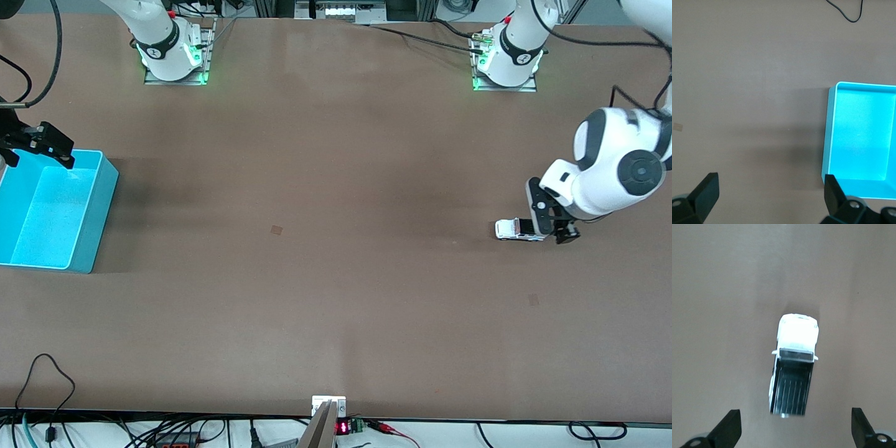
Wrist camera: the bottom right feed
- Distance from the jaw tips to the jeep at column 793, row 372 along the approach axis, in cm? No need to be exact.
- 6 centimetres
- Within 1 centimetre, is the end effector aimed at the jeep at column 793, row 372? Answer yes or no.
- No
